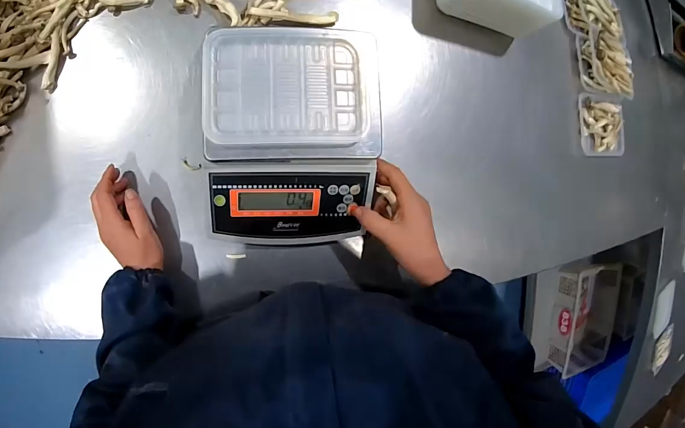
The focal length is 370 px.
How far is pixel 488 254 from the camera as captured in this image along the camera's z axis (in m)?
0.54

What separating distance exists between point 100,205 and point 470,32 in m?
0.57

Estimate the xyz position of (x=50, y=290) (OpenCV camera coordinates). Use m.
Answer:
(-0.410, 0.113, 0.396)

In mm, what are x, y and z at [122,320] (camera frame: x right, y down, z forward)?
(-233, 117, 334)

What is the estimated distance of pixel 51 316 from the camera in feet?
1.30

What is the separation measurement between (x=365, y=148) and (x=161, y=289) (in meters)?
0.27

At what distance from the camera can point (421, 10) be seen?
485mm

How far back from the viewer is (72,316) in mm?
415

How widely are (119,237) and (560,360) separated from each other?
174.4 cm

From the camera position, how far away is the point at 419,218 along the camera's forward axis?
1.313 feet

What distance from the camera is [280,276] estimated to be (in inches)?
18.58

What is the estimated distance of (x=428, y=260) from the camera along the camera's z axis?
0.39 m

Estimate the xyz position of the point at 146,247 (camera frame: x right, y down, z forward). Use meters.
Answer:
(-0.220, 0.039, 0.374)

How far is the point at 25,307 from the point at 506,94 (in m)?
0.81

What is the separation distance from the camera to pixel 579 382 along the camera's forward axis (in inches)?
53.89

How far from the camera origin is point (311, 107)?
358mm

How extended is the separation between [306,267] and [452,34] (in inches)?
16.01
